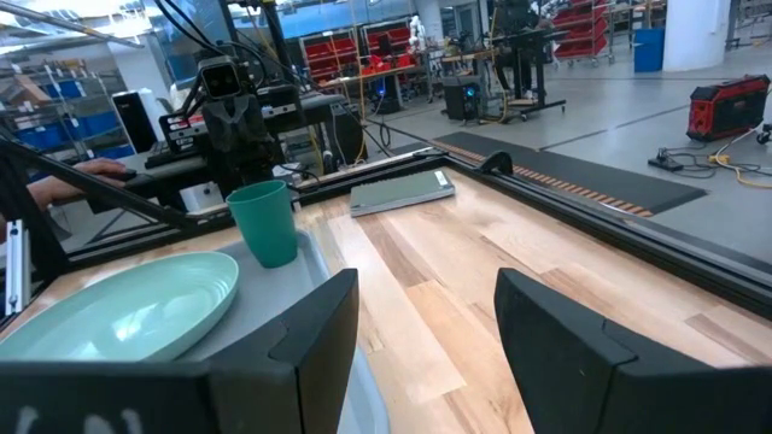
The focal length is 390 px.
**From this photo, how wide is the cup near (258, 203) (centimetres)? Return JSON.**
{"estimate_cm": 6.9}

**Determine the length of the cup near (258, 203). Use centimetres. Return JSON.**
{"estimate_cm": 12.2}

**What is the depth value of the cup near (258, 203) (centimetres)? Return JSON.**
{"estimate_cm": 48.9}

**What is the depth value of the plate near (142, 314) (centimetres)? Return JSON.**
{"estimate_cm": 48.7}

